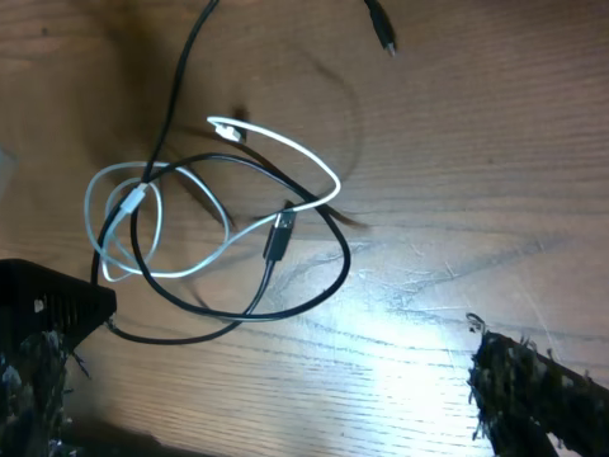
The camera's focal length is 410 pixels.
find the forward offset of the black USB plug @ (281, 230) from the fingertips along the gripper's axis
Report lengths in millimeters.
Approximately 213mm.
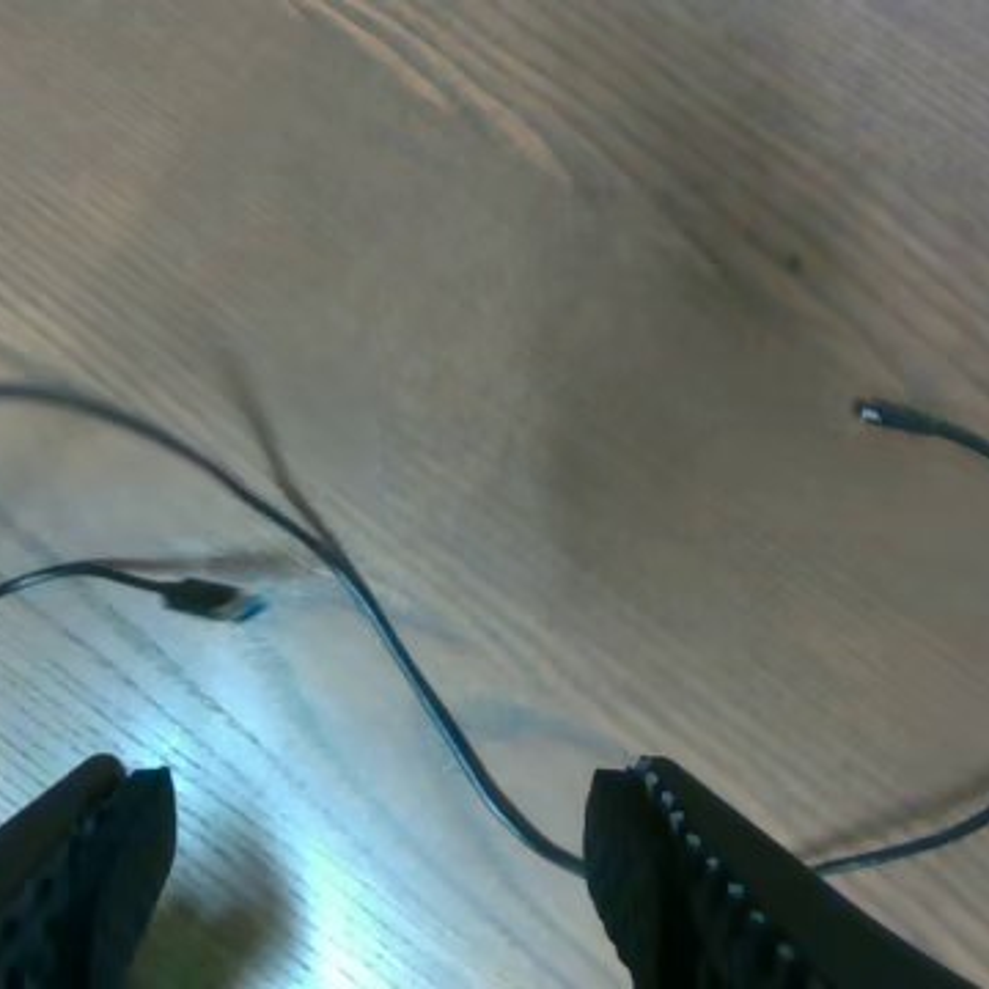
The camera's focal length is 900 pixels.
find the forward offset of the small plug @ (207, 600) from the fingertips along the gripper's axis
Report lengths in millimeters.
Approximately 230mm.
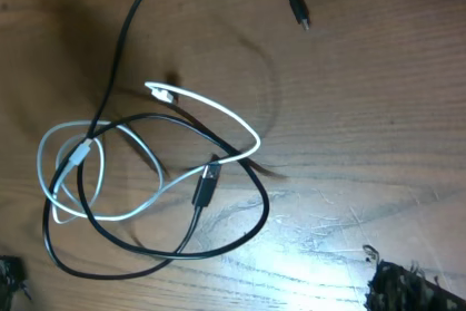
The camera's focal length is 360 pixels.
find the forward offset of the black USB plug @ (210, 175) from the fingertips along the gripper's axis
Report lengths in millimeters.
Approximately 212mm.
